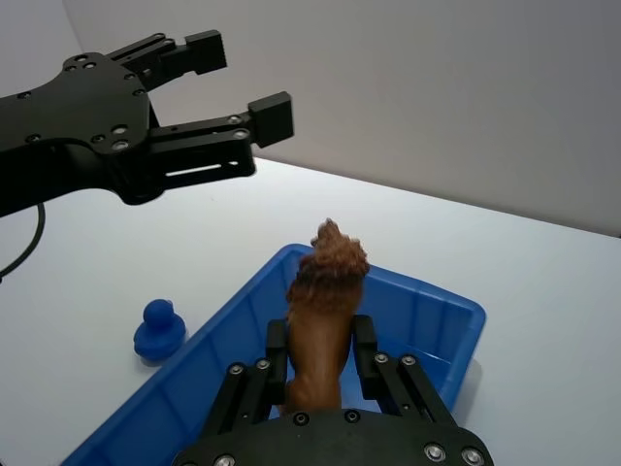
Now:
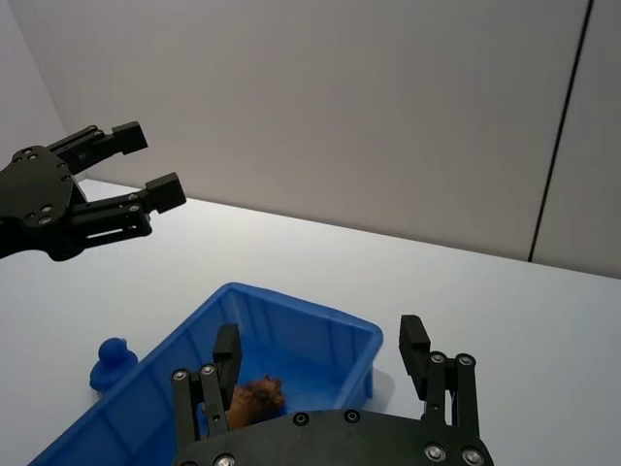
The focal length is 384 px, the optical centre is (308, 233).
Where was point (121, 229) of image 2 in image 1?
[217, 165]
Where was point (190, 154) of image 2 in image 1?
[229, 103]
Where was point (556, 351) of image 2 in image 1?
out of view
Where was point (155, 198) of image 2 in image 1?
[257, 127]
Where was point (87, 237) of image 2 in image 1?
[168, 175]
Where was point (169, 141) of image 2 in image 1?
[205, 87]
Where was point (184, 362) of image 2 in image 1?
[245, 335]
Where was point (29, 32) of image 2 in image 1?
out of view
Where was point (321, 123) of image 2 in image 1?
[389, 68]
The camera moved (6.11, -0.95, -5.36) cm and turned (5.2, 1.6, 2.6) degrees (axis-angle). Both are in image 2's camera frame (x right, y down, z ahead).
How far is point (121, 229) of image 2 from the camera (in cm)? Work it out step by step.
In image 1: (217, 165)
Lens distortion: small
Corrected for the turn = (217, 165) rotated by (-5.2, -1.6, -2.6) degrees = (204, 205)
Disparity in x = 204 - 121 = 83 px
Pixels from centre = 204 - 308 = -104 px
Depth = (focal length * move right - pixels from centre * move ahead) / disparity = (384 * 6.11 - (-104) * (-5.36)) / 83 = (2346.24 - 557.44) / 83 = 1788.8 / 83 = 21.6 cm
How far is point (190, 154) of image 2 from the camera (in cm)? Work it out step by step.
In image 1: (229, 103)
Lens distortion: small
Corrected for the turn = (229, 103) rotated by (-5.2, -1.6, -2.6) degrees = (215, 144)
Disparity in x = 215 - 190 = 25 px
Pixels from centre = 215 - 308 = -93 px
Depth = (focal length * move right - pixels from centre * move ahead) / disparity = (384 * 6.11 - (-93) * (-5.36)) / 25 = (2346.24 - 498.48) / 25 = 1847.76 / 25 = 73.9 cm
